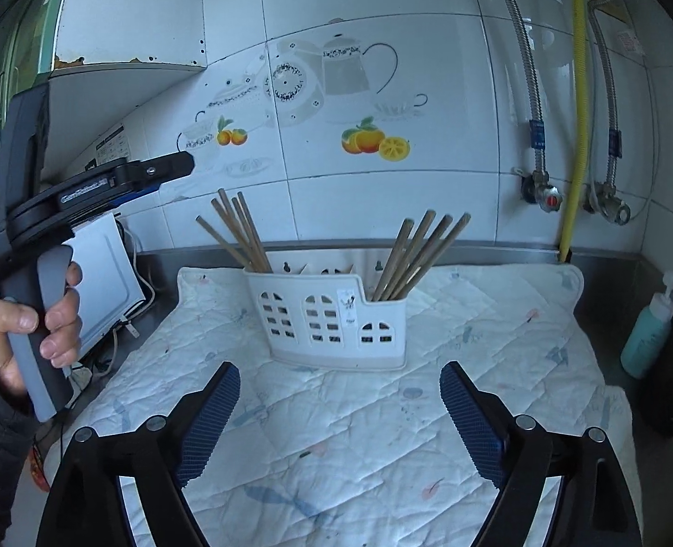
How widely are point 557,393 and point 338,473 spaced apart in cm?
27.6

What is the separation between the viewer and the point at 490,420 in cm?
7.0

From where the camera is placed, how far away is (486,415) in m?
0.07

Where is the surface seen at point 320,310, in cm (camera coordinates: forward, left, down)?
(32.4, 1.8, 4.3)

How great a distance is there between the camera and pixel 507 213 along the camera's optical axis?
14.62 inches

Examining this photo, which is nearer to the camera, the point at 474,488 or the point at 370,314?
the point at 474,488

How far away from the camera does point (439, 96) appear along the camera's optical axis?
12.78 inches

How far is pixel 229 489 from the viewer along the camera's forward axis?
0.702ft

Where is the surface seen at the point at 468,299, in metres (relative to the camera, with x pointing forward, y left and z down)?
(0.410, -0.205, 0.039)

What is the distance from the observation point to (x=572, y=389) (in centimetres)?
24.2

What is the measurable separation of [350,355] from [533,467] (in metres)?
0.31

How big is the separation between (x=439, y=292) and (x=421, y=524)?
0.33 metres

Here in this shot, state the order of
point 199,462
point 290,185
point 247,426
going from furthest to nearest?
point 290,185 → point 247,426 → point 199,462

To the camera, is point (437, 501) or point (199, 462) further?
point (437, 501)

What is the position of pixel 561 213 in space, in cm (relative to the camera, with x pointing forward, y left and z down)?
(33.6, -35.0, -10.0)

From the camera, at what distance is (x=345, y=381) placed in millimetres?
340

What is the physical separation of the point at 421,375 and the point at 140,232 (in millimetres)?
719

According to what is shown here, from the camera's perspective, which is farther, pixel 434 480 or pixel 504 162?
pixel 504 162

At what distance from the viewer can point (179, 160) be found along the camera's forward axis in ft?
0.56

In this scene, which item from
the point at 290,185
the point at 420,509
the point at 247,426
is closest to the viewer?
the point at 420,509

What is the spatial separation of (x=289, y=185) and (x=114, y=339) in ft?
1.65

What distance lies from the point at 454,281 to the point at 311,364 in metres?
0.24

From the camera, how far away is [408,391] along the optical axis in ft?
1.02
